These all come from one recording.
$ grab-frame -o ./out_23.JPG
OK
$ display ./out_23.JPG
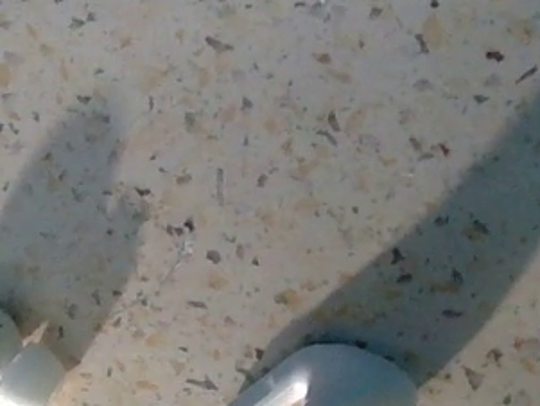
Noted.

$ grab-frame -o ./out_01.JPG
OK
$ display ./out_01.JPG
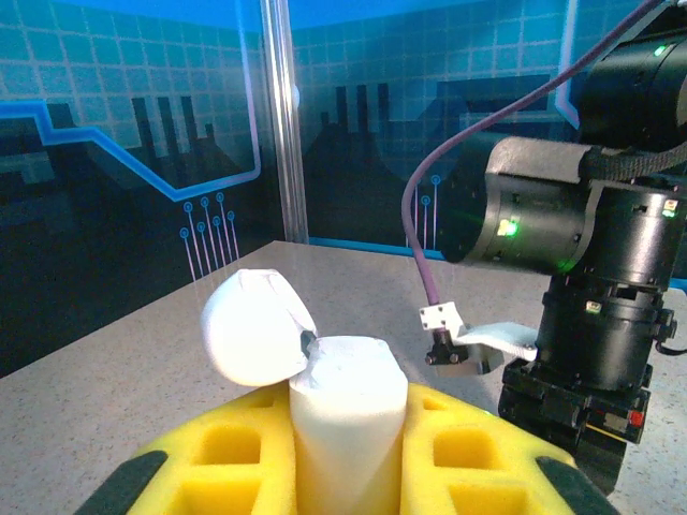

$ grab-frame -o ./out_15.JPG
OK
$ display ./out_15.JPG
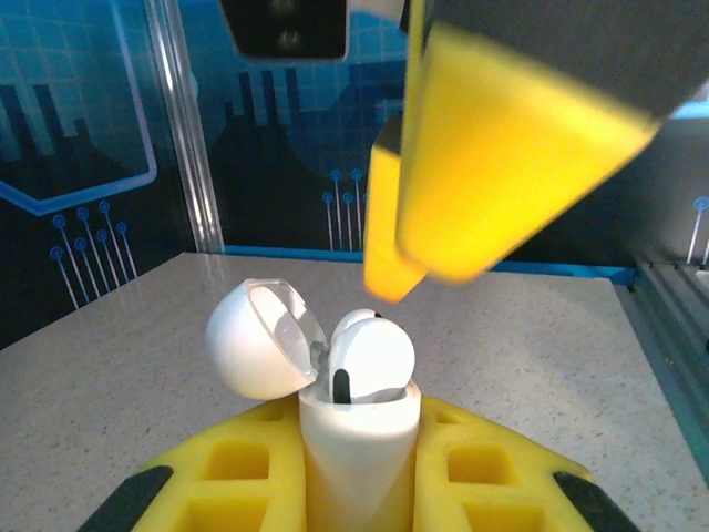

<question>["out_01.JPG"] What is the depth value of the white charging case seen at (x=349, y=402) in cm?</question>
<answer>6.5 centimetres</answer>
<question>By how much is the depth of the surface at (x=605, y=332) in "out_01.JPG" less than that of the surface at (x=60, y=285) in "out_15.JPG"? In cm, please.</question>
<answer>36.8 centimetres</answer>
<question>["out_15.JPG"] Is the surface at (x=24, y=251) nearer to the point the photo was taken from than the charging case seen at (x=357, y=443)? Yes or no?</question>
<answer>No</answer>
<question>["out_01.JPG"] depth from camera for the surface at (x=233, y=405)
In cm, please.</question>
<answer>7.5 centimetres</answer>
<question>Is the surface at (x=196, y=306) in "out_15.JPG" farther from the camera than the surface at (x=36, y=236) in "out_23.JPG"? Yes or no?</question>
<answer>Yes</answer>
